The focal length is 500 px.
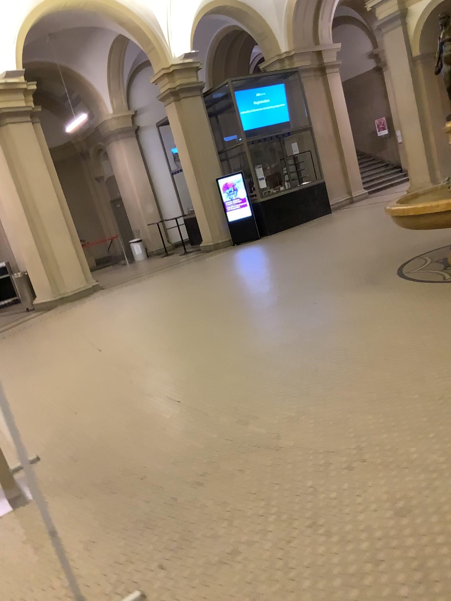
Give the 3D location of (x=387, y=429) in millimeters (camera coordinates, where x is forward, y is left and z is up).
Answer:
(2646, -866, -720)

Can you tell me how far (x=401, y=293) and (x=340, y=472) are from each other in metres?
2.90

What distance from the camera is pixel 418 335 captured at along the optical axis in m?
3.79

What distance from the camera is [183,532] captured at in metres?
2.27

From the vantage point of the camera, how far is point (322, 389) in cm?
334

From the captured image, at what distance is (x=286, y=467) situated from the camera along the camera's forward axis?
2553mm

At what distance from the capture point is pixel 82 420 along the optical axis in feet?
12.8

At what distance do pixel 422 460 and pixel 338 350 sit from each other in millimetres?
1672

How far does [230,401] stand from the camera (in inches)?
139

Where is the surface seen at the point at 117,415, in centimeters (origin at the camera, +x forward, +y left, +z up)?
(382, 82, -93)

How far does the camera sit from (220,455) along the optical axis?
9.32ft

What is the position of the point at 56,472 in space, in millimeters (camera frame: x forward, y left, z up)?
(3193, 1074, -1139)

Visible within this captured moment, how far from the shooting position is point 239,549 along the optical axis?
2.06 meters

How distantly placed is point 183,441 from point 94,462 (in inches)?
23.3

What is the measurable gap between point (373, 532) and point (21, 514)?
191cm

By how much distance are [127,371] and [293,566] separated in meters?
3.15

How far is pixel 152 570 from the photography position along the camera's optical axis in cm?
208
